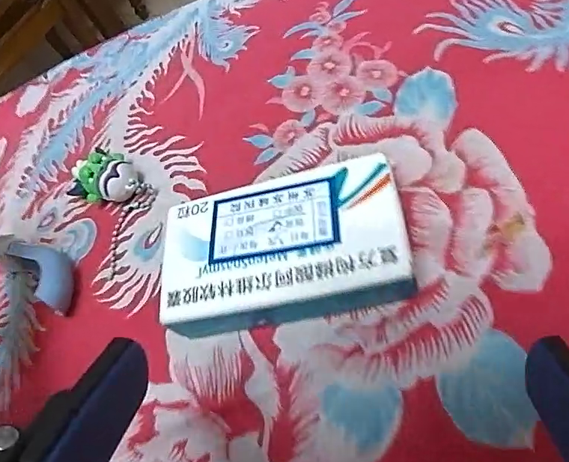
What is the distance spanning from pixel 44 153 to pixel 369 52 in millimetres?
213

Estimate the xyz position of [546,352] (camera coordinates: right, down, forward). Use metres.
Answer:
(0.060, 0.029, 0.092)

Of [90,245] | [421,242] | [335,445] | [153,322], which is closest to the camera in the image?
[335,445]

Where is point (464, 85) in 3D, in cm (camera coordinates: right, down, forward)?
(7.9, -6.5, 18.7)

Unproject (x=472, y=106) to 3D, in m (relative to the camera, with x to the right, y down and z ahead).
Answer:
(0.079, -0.053, 0.180)

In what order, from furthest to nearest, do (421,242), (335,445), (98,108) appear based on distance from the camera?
(98,108), (421,242), (335,445)

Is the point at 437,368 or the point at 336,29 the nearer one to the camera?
the point at 437,368

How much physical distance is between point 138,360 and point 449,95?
16.2 centimetres

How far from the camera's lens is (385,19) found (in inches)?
8.92

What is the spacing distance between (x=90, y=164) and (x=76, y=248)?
0.140ft

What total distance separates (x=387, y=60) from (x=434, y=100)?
1.49 inches

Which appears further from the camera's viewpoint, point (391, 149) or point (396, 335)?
point (391, 149)

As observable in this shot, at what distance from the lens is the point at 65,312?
0.637 feet

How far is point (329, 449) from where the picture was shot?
135mm

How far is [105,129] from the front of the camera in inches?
10.19

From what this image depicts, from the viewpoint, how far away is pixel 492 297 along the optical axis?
141mm

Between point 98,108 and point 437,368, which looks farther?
point 98,108

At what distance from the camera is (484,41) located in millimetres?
197

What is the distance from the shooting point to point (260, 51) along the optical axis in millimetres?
245

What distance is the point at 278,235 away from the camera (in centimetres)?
15.6

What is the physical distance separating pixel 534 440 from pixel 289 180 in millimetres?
122

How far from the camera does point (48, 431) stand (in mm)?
74

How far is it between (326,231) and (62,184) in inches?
6.97
